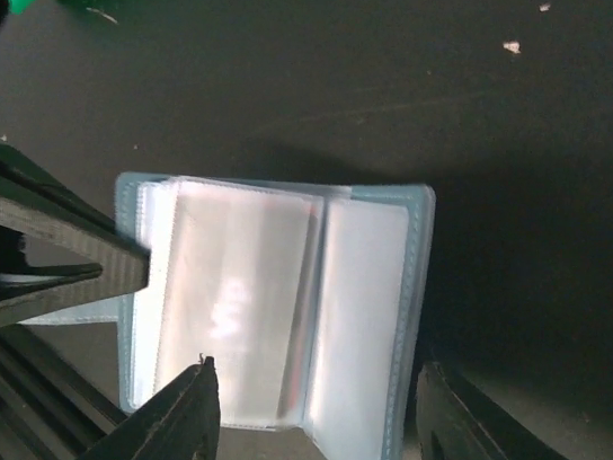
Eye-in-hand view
### Does the spot at pixel (391, 9) sit beyond the 0.095 metres mark from the camera?
yep

### Estimate how far from the lens the spot at pixel (420, 45) is. (Unit: m) Just the number.
0.191

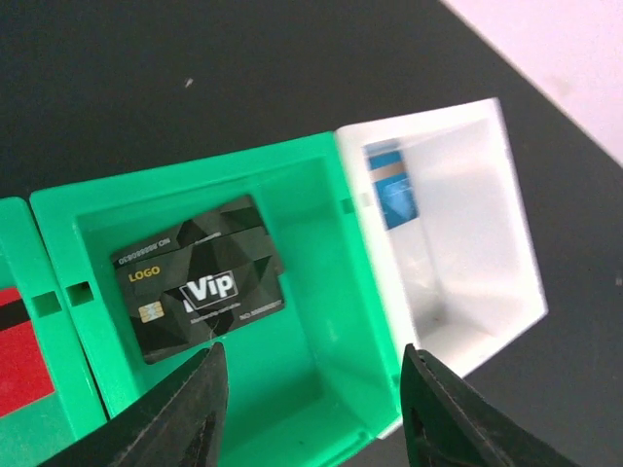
### Does the spot at pixel (457, 391) sit beyond the 0.13 metres mark from the camera?
nope

### Estimate how far from the lens the spot at pixel (95, 283) is. (Unit: m) Just the number.
0.127

